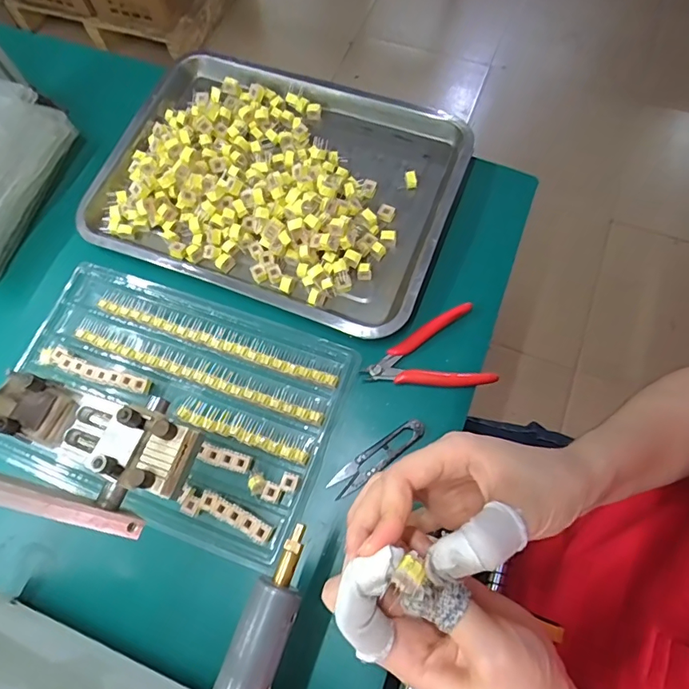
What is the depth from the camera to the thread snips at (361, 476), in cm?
42.8
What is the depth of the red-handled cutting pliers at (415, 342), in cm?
45.8
